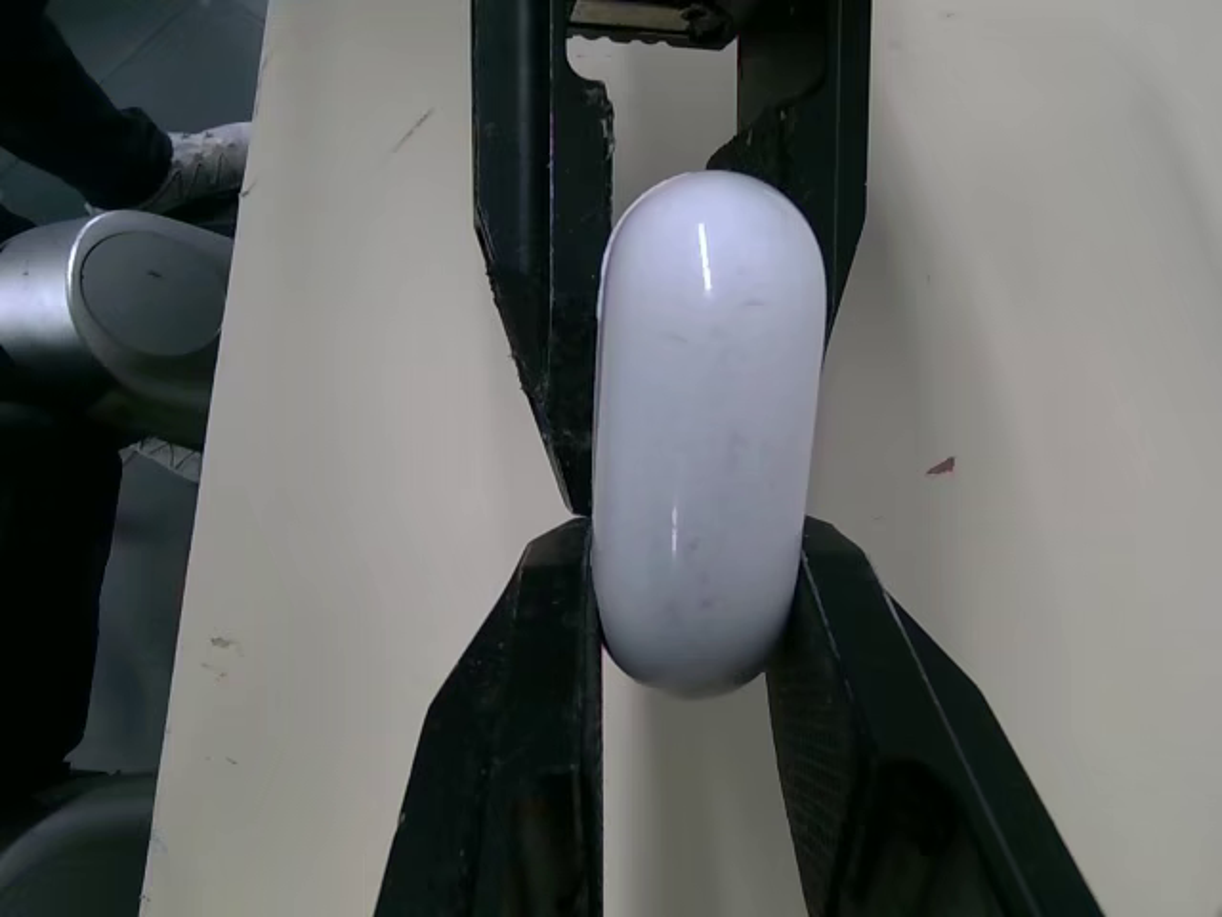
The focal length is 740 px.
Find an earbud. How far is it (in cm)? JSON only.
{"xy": [715, 287], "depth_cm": 6.6}
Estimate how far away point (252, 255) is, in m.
0.18
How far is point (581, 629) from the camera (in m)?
0.07
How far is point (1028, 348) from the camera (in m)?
0.17
